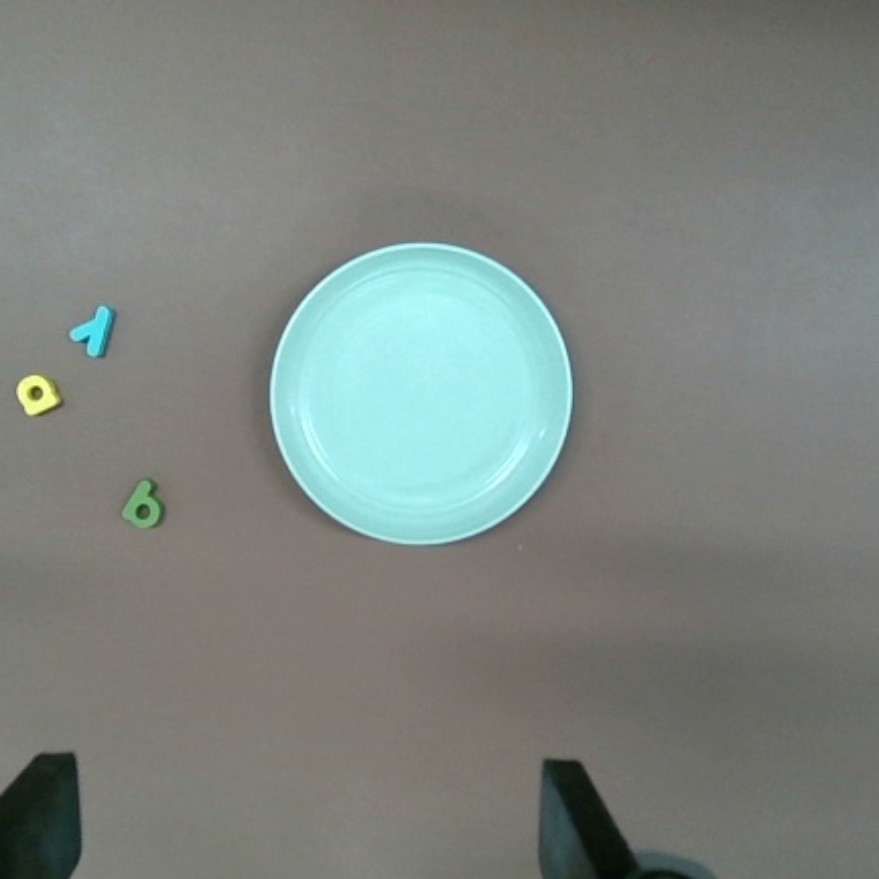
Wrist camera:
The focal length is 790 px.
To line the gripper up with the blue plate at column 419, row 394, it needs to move 1.9 in right.
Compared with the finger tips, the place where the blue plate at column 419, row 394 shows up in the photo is higher.
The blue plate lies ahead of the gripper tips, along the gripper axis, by 15.1 in.
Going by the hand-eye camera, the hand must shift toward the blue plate up.
